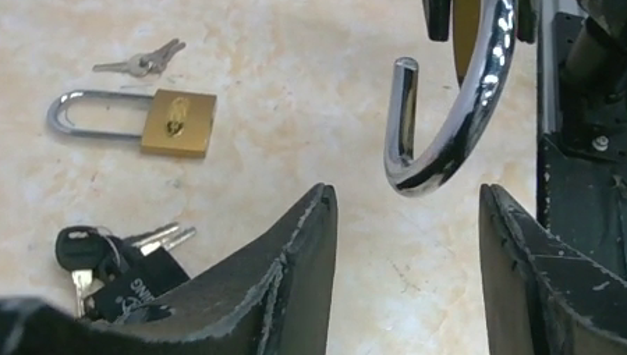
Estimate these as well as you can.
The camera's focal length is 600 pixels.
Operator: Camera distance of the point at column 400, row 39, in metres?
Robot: Approximately 0.564 metres
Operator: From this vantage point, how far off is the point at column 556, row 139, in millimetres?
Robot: Approximately 500 millimetres
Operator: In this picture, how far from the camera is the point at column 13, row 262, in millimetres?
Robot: Approximately 405 millimetres
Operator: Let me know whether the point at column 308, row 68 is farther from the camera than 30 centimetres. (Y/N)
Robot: Y
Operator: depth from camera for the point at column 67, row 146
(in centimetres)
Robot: Approximately 45.8 centimetres
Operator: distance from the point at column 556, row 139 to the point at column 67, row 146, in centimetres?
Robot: Approximately 38.6 centimetres
